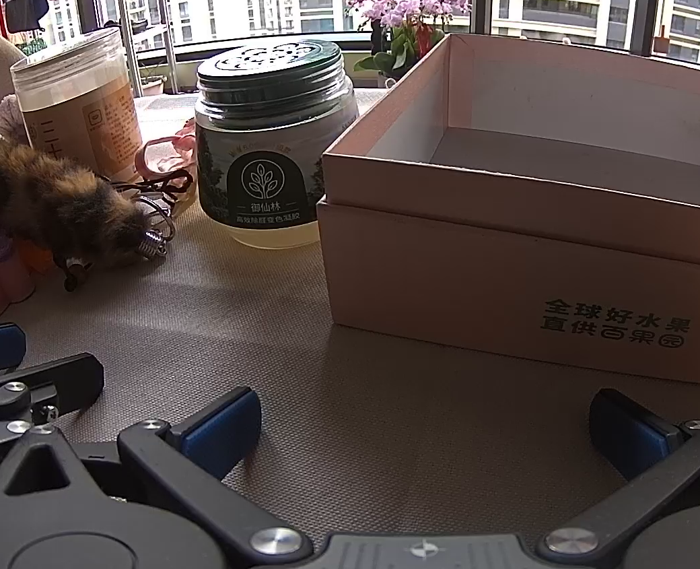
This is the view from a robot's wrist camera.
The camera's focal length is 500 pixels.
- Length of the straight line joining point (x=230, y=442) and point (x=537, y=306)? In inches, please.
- 3.9 inches
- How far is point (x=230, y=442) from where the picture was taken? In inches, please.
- 4.9 inches
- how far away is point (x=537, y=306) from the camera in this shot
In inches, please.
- 5.9 inches
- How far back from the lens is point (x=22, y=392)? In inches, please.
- 4.7 inches
